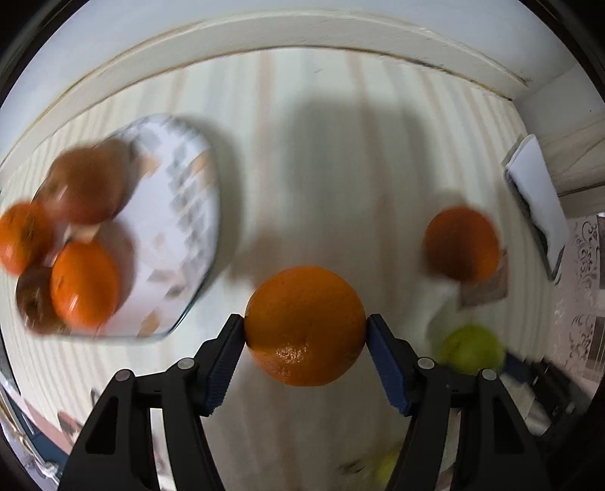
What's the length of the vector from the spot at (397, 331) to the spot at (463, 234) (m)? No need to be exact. 0.08 metres.
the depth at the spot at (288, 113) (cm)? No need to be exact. 15 centimetres.
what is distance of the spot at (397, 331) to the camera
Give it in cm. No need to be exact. 15 centimetres.
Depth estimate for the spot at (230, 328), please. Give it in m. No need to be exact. 0.10 metres.
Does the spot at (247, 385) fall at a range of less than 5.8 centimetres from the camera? No.
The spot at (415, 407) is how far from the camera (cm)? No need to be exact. 6 centimetres.
